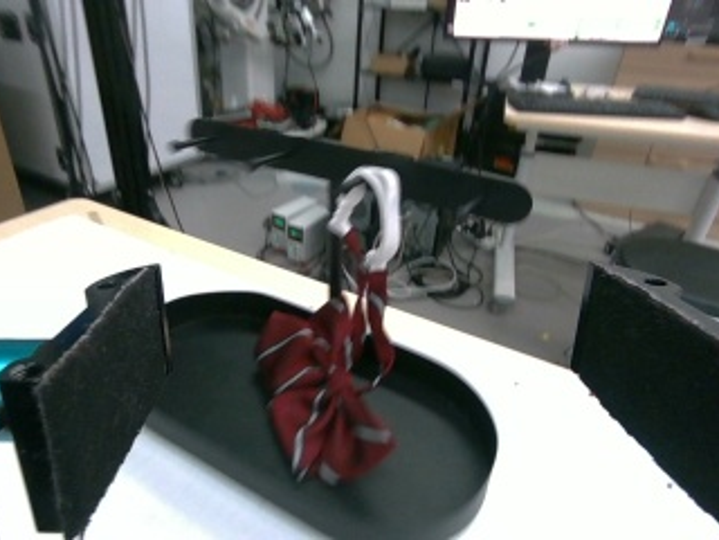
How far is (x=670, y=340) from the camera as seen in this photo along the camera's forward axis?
78 millimetres

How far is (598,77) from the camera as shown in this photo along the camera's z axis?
2272 mm

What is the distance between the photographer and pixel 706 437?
0.238 feet

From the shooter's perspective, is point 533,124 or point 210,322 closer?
point 210,322

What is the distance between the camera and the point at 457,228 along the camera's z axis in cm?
213.1

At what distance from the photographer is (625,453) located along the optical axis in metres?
0.361

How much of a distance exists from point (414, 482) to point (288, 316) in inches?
6.07

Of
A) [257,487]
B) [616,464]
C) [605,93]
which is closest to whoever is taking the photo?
[257,487]

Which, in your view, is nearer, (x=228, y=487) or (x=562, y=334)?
(x=228, y=487)

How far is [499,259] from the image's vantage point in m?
1.843

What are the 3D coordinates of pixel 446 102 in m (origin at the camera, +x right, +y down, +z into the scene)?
(0.512, -1.008, 2.986)

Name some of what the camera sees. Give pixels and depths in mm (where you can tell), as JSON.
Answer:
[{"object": "red striped tie", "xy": [331, 390]}, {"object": "black tray", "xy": [454, 473], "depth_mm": 332}]

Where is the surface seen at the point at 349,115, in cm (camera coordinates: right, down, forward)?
(-6.2, -85.1, 270.2)

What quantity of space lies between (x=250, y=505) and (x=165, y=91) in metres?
2.305

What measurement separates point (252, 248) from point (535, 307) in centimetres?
105.4

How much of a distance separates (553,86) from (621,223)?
105.9cm

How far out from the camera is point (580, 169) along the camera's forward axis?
176.4cm

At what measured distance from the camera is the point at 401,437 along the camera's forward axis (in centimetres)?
35.3
